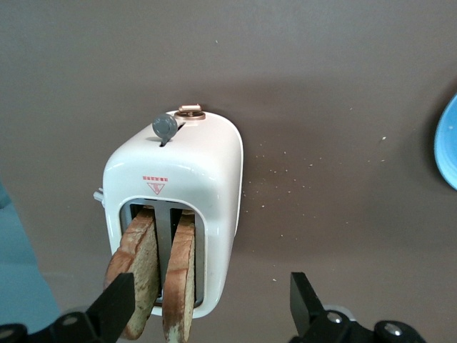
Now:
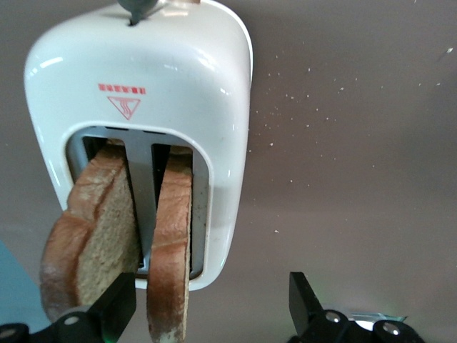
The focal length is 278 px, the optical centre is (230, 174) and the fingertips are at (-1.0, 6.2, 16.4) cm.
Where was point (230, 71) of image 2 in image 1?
[214, 167]
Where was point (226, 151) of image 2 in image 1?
[214, 213]
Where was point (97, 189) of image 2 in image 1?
[137, 235]
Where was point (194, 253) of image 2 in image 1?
[197, 285]
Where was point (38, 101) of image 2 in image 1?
[109, 185]
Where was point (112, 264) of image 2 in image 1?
[141, 286]
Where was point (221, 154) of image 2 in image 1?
[211, 215]
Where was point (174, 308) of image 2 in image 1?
[178, 308]
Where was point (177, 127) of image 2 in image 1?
[184, 199]
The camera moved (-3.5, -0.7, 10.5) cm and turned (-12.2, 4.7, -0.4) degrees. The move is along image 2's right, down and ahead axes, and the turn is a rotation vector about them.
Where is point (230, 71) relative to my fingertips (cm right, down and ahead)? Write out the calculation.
Match in image 1: (214, 167)
Lens distortion: small
With the camera's turn undone = (214, 167) rotated by (12.2, -4.7, 0.4) degrees = (190, 106)
Disparity in x = 190 - 230 = -40 px
Pixels from centre = 190 - 230 = -40 px
Depth = (focal length * move right - pixels from centre * move ahead) / disparity = (278 * (-3.5) - (-40) * 10.5) / (-40) = (-973 - (-420)) / (-40) = -553 / (-40) = 13.8 cm
Right of the camera = (x - centre x) * depth / focal length = (230 - 230) * 13.8 / 278 = 0.0 cm
Down from the camera = (y - centre y) * depth / focal length = (71 - 174) * 13.8 / 278 = -5.1 cm
Offset = (right, down, depth) - fingertips = (0.0, -5.1, 13.8) - (-1.0, 6.2, 16.4) = (1.0, -11.3, -2.6) cm
Between the fingers? no
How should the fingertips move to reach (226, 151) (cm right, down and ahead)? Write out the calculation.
Match in image 1: (214, 213)
Lens distortion: small
With the camera's turn undone = (214, 213) rotated by (12.2, -4.7, 0.4) degrees = (191, 153)
Disparity in x = 191 - 226 = -35 px
Pixels from centre = 191 - 230 = -39 px
Depth = (focal length * move right - pixels from centre * move ahead) / disparity = (278 * (-3.5) - (-39) * 10.5) / (-35) = (-973 - (-409.5)) / (-35) = -563.5 / (-35) = 16.1 cm
Right of the camera = (x - centre x) * depth / focal length = (226 - 230) * 16.1 / 278 = -0.2 cm
Down from the camera = (y - centre y) * depth / focal length = (151 - 174) * 16.1 / 278 = -1.3 cm
Offset = (right, down, depth) - fingertips = (-0.2, -1.3, 16.1) - (-1.0, 6.2, 16.4) = (0.8, -7.5, -0.3) cm
Between the fingers? no
